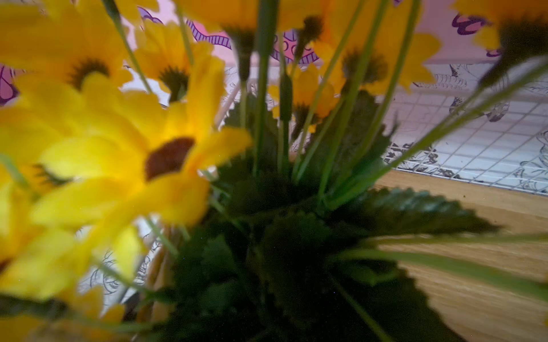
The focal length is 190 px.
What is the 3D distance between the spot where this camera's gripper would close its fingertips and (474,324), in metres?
0.121

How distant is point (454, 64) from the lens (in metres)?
0.243

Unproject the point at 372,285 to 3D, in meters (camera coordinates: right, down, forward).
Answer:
(0.033, 0.036, 0.062)

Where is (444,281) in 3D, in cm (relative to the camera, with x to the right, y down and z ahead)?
(11.1, 6.7, 12.1)

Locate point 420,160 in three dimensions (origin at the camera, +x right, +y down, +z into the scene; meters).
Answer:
(0.142, -0.007, 0.181)

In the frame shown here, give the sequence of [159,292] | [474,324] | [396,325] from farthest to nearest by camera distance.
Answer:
[474,324] → [159,292] → [396,325]

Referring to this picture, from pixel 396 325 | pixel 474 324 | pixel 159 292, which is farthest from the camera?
pixel 474 324

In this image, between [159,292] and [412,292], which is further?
[159,292]

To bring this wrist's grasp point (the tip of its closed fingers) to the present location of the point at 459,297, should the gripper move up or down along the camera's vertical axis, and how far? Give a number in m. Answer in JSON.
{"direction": "down", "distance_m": 0.022}

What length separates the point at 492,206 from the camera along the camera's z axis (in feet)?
0.459

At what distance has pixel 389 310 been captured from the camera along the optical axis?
2.27 inches

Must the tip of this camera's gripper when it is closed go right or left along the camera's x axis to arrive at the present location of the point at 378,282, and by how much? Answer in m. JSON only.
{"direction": "right", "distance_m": 0.035}

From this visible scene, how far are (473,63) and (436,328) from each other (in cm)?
34.9

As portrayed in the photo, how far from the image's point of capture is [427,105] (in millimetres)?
214

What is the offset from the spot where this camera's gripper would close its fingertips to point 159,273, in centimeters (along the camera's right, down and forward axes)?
(-5.6, -0.1, 0.3)

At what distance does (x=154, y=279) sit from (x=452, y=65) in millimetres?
370

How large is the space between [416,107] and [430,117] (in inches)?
0.71

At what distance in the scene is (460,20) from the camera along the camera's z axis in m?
0.233

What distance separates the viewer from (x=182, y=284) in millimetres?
70

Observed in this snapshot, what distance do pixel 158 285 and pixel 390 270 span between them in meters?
0.091

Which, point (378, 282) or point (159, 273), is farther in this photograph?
point (159, 273)

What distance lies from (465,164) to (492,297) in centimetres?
10.4

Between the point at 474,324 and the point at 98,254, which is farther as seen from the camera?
the point at 474,324

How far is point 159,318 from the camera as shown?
8.4 cm

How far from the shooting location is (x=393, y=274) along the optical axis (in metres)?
0.063

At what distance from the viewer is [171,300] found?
72 millimetres

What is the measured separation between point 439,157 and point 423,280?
113mm
